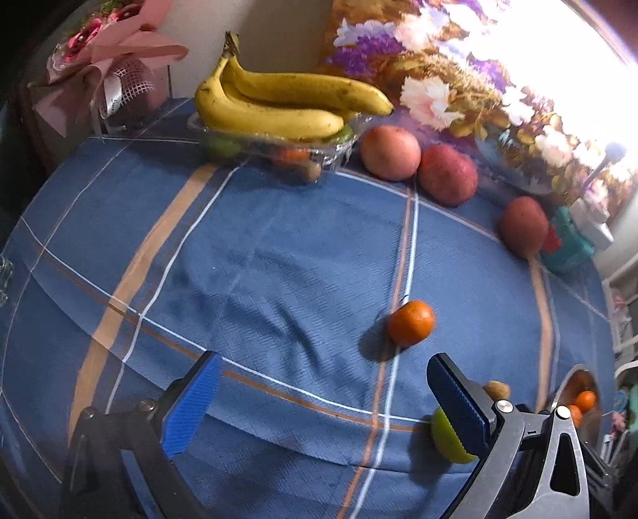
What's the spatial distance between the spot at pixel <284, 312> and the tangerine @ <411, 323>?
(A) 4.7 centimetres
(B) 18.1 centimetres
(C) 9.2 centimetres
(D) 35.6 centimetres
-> C
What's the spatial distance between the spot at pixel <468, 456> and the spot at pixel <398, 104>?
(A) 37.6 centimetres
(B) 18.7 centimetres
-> A
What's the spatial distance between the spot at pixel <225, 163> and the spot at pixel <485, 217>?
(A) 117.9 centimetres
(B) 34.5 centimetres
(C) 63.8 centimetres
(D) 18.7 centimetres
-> B
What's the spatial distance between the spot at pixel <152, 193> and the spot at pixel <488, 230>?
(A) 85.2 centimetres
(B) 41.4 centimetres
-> B
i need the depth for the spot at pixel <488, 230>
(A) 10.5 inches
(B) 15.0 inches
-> A
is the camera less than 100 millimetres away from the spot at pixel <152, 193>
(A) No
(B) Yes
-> A
